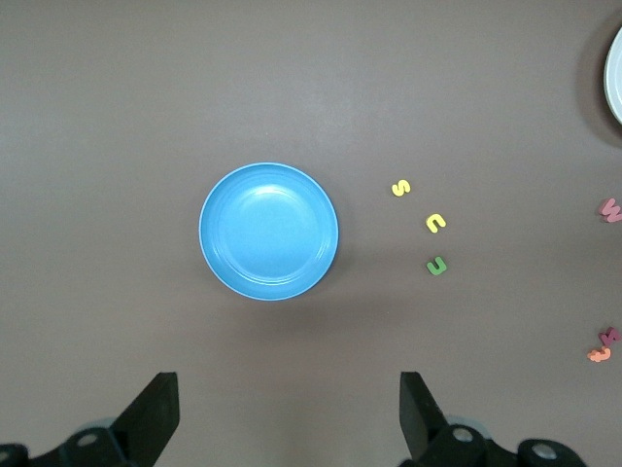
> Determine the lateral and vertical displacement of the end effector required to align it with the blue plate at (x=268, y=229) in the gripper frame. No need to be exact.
Roughly 0.06m left and 0.04m up.
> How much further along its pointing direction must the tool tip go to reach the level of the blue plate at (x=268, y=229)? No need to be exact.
0.39m along the approach axis.
